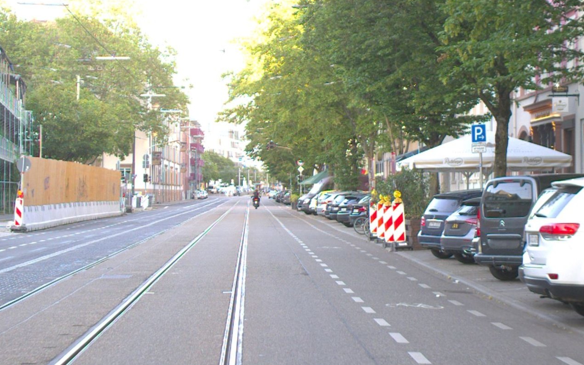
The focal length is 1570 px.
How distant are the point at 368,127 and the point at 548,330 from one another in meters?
61.3

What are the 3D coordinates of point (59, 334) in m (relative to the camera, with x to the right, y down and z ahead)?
(-2.41, 1.57, 16.23)

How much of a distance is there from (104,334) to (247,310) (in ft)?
12.3

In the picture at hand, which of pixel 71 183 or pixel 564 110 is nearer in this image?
pixel 564 110

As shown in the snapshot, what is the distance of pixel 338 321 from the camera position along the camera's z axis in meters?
18.3

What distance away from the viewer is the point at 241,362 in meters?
14.0

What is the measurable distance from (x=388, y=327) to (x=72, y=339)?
394 cm

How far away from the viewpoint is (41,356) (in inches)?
557

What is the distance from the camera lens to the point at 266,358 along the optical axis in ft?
45.9

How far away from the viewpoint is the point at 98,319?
18.3m

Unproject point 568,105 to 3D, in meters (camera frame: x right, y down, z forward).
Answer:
(8.62, -2.40, 49.29)

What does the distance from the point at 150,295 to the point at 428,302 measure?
401 cm

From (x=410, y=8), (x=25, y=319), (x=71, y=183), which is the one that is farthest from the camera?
(x=71, y=183)

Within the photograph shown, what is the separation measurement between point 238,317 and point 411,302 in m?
3.95

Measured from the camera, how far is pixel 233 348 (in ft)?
48.7

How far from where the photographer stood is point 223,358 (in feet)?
45.9

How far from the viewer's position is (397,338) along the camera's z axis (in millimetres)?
16437

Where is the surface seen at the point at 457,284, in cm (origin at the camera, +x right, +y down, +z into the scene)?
(282, 173, 2687)

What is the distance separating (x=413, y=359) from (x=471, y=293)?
10.4 meters

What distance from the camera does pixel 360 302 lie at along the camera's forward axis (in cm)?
2155

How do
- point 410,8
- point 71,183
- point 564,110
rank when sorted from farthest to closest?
point 71,183 > point 564,110 > point 410,8
